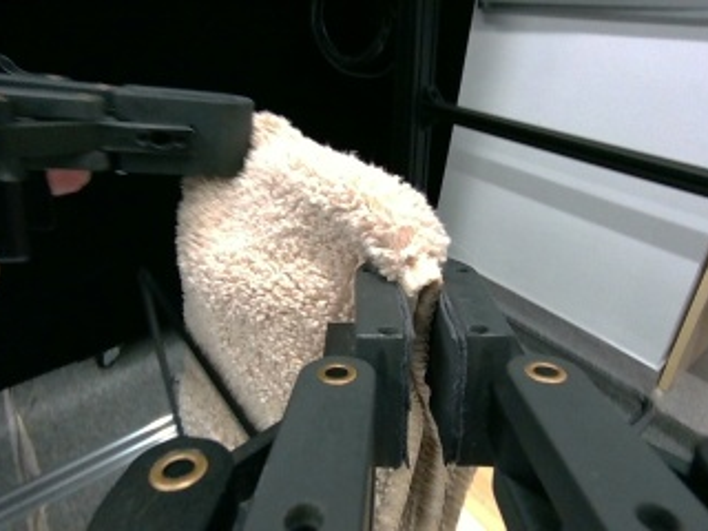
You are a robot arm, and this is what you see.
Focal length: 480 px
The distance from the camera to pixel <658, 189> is 111 centimetres.
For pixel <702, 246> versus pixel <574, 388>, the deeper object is pixel <702, 246>.
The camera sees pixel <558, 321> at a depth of 146 centimetres.
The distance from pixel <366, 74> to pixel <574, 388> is 133 centimetres.
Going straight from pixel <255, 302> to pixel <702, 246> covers 125 centimetres.
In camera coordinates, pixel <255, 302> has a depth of 13 centimetres.
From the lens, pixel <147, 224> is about 123 centimetres away.
